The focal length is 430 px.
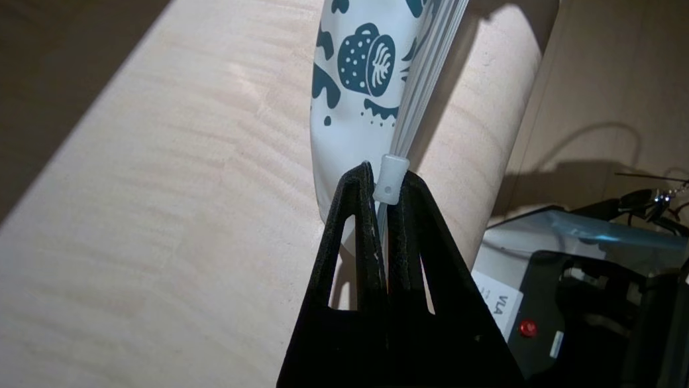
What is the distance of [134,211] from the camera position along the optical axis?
20.7cm

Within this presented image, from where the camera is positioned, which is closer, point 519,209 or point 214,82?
point 214,82

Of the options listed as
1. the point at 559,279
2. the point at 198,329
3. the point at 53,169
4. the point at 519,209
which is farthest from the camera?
the point at 519,209

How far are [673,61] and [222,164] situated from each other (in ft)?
4.616

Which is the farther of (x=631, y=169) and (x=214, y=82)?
(x=631, y=169)

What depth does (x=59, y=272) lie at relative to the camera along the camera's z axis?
7.72 inches

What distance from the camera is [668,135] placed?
1100 millimetres

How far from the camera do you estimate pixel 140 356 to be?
184 millimetres

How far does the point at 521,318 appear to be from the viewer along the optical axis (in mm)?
689

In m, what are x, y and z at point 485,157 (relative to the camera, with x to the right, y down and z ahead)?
(0.073, -0.019, 0.226)

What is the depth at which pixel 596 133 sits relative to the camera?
1.090m

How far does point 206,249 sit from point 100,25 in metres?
0.153

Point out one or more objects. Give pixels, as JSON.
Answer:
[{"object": "small white slider", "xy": [391, 176]}]

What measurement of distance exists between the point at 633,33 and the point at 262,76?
53.02 inches

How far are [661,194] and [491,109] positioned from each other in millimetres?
440

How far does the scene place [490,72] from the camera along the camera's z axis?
0.788ft

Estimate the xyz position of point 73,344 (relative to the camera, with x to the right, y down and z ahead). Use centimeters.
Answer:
(-11.9, 6.6, 18.5)

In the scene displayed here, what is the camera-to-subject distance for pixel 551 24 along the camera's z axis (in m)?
0.273
